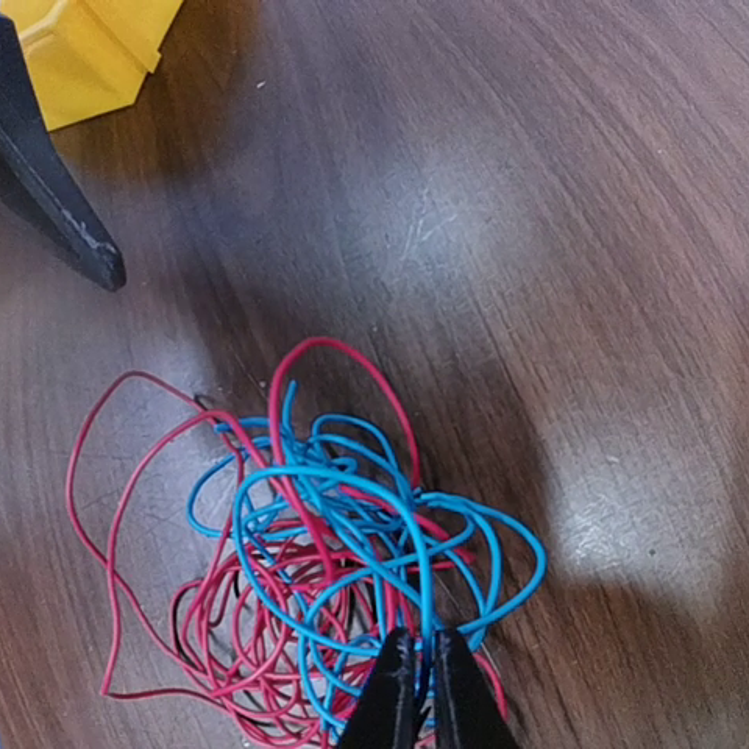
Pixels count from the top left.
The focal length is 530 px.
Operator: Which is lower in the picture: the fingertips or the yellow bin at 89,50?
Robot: the fingertips
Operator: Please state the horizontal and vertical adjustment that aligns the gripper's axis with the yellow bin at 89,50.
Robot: 16.6cm to the left; 15.6cm up
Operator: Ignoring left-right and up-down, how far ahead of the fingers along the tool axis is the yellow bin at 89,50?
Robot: 18.3cm
